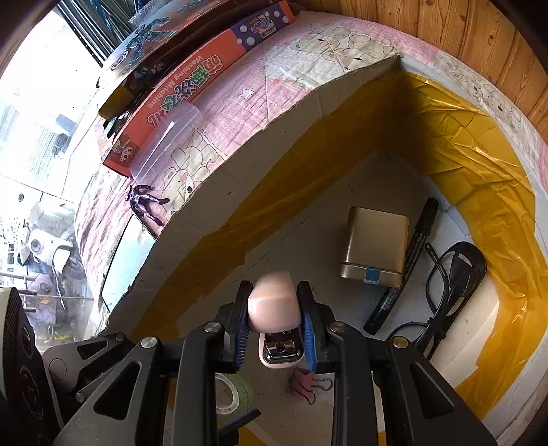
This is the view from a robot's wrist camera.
- distance camera the pink binder clip seen at 307,386
Measure in centimetres.
- 16.0cm
- Please report how much more distance separates the camera from the black marker seen at 408,264 than from the pink stapler seen at 272,305. Measure in centimetres.
- 6.0cm
- Q: distance between the pink binder clip seen at 307,386 and the spot at pixel 266,342? Measure in centimetres.
- 11.9cm
- Pick the farther one: the spot at pixel 266,342 or the spot at pixel 248,90.
- The spot at pixel 248,90
- Who is nearer to the camera, the gold tin seen at 375,247 or the spot at pixel 226,383?
- The gold tin seen at 375,247
